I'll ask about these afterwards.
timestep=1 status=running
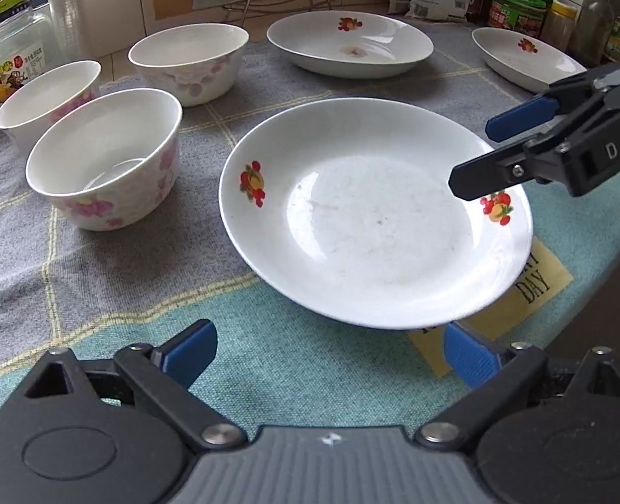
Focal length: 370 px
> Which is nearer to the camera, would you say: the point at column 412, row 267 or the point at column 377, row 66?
Going with the point at column 412, row 267.
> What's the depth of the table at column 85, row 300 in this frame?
0.178 m from the camera.
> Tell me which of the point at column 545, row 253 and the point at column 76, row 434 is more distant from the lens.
It would be the point at column 545, row 253.
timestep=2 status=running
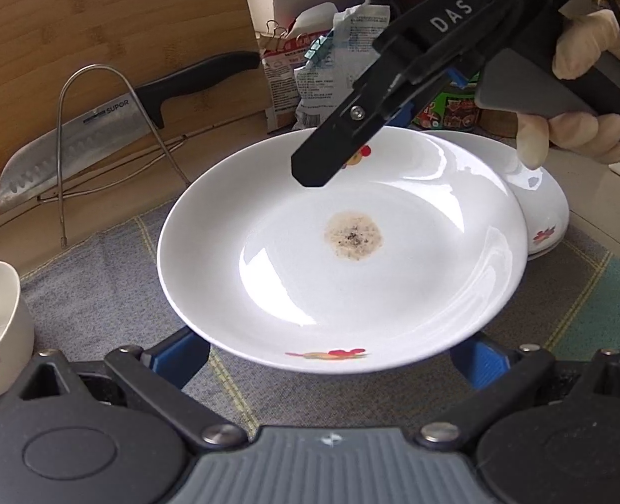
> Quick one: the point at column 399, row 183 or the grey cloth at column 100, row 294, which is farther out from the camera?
I think the grey cloth at column 100, row 294.
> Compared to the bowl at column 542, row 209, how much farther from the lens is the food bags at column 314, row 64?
0.115 m, approximately.
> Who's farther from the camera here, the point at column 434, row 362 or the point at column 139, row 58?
It's the point at column 139, row 58.
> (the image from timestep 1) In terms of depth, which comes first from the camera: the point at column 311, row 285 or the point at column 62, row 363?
That's the point at column 62, row 363.
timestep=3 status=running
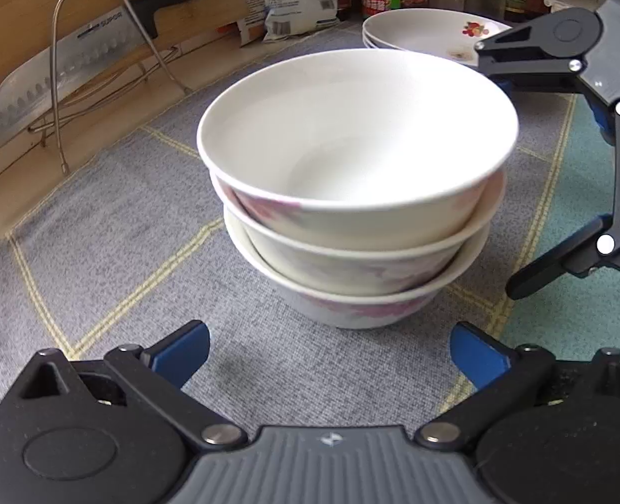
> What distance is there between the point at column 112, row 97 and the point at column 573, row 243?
Estimated: 0.428 m.
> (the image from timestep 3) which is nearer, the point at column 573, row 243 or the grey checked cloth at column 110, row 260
I'd say the point at column 573, row 243.
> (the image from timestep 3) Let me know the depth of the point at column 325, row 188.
Its depth is about 0.164 m.
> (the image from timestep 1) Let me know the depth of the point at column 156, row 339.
Approximately 0.169 m.
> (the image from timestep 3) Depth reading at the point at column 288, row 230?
Roughly 0.099 m.
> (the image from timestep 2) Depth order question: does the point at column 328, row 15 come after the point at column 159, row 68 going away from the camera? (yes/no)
Yes
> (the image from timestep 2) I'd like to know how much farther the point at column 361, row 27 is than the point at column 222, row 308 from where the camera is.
It's 0.222 m farther away.
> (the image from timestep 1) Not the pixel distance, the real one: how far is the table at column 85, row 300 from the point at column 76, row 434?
My estimate is 0.149 m.
